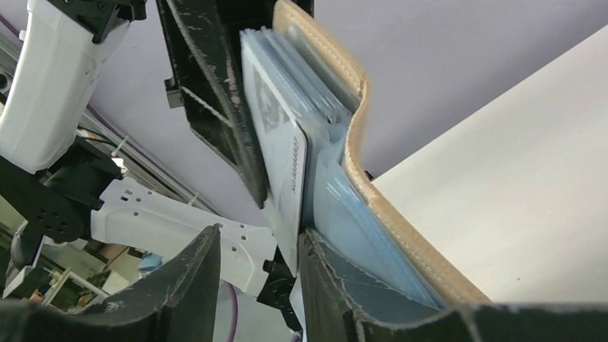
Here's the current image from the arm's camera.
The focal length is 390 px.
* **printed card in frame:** Yes.
